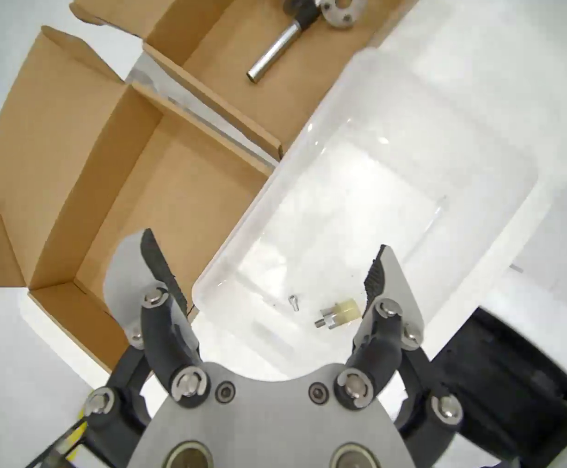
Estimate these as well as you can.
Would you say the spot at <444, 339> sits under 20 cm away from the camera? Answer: No
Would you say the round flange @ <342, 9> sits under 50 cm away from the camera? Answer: Yes
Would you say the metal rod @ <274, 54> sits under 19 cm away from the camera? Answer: No
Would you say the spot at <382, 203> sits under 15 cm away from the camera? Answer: No
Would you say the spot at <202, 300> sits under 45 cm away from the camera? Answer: Yes
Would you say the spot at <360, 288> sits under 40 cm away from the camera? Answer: Yes
